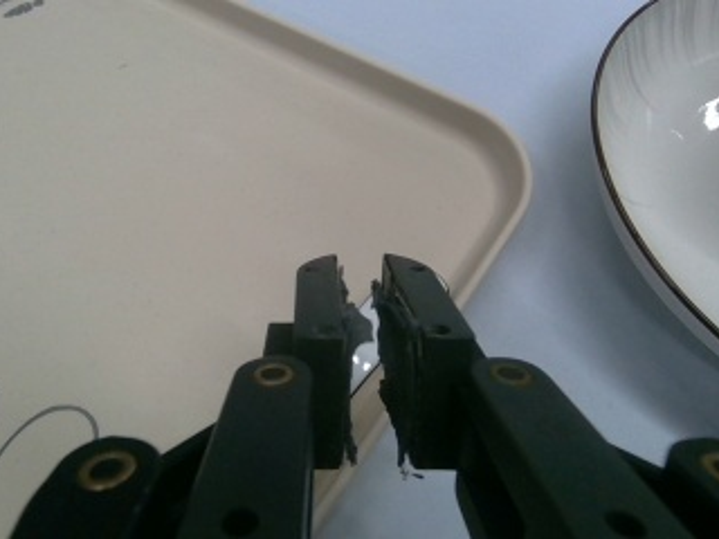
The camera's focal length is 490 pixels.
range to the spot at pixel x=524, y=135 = 194 mm
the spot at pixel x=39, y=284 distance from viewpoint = 161 mm
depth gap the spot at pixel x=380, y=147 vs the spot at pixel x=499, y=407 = 123 mm
